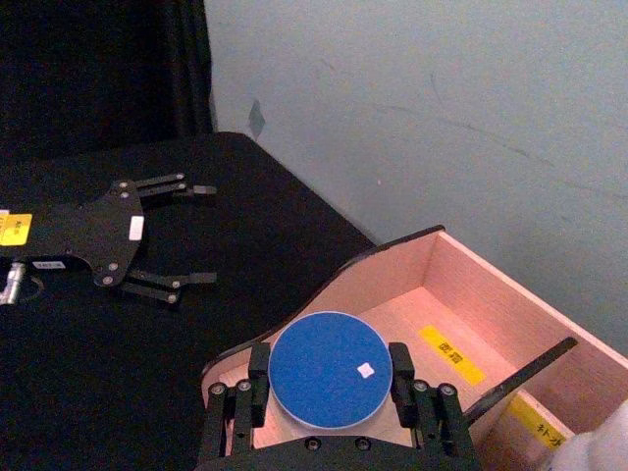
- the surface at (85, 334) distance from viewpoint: 36.0cm
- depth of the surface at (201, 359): 34.5cm
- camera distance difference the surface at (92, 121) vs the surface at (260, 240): 30.6cm
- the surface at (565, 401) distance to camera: 22.8cm
